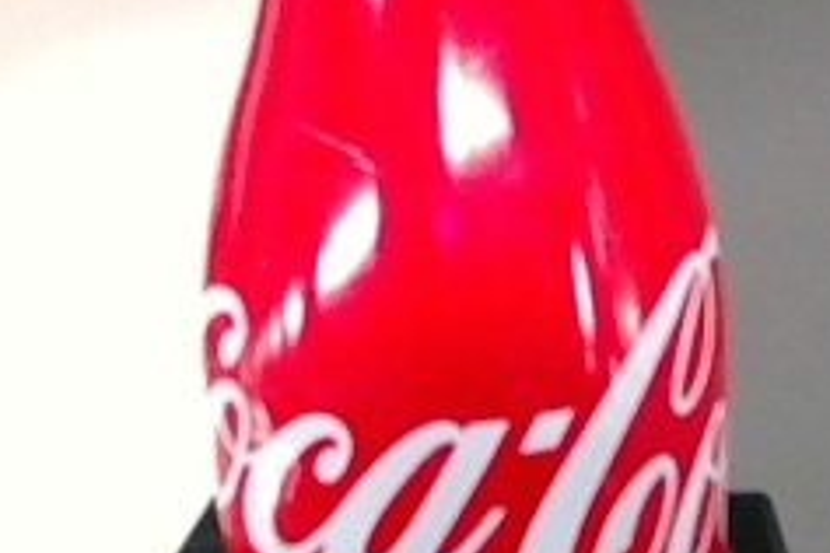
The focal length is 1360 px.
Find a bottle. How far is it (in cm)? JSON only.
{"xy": [460, 313], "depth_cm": 10.7}
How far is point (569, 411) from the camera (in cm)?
10.9
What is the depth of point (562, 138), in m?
0.109
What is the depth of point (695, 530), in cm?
12.1
